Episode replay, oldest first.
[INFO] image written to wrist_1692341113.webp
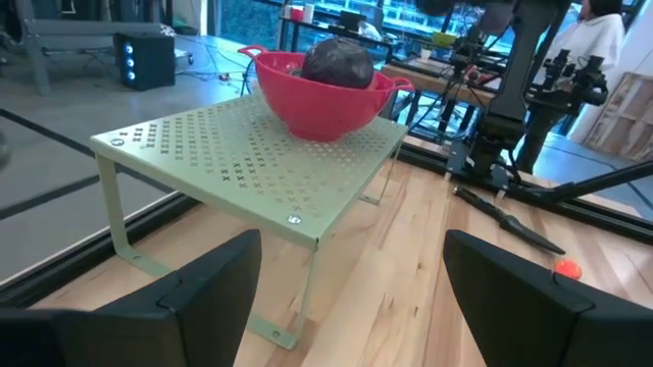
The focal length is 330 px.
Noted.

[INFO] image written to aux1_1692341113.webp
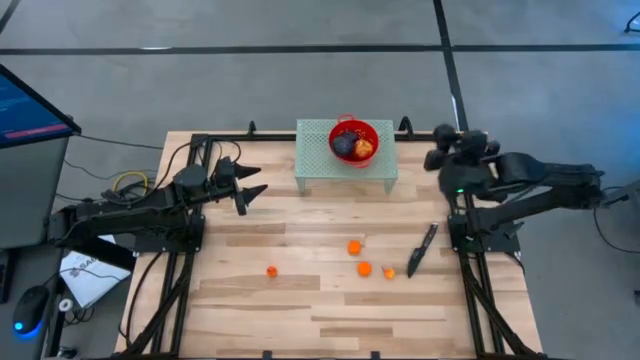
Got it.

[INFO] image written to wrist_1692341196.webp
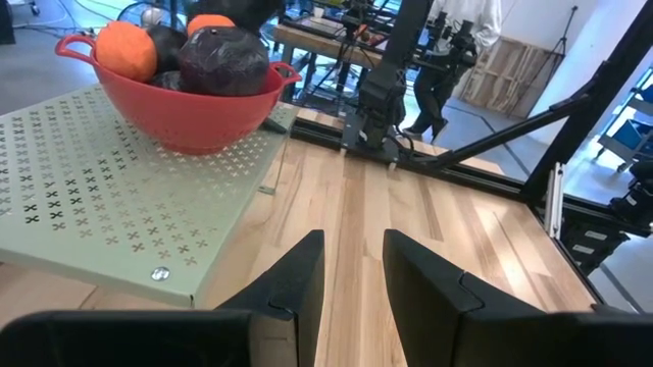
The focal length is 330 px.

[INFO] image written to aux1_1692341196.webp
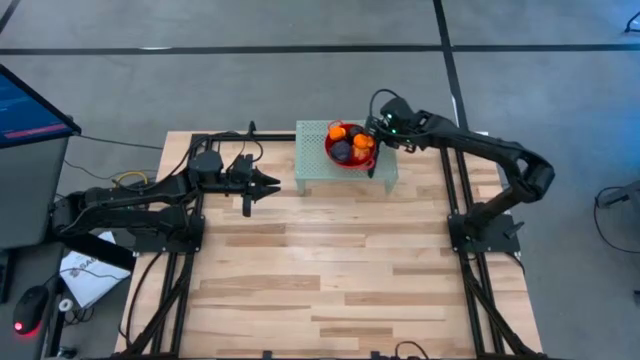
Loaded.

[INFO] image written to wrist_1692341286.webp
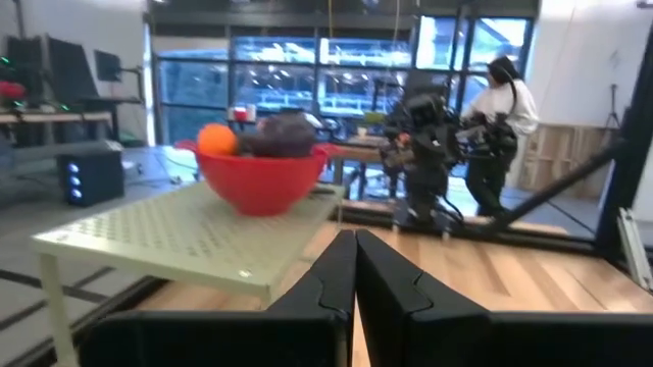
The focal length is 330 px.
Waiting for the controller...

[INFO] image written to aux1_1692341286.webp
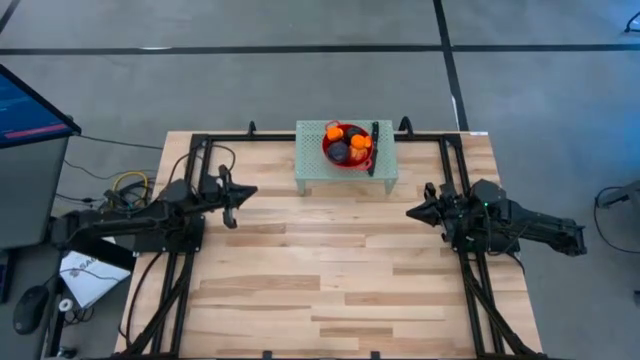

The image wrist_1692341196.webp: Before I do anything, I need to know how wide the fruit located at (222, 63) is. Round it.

6 cm, roughly.

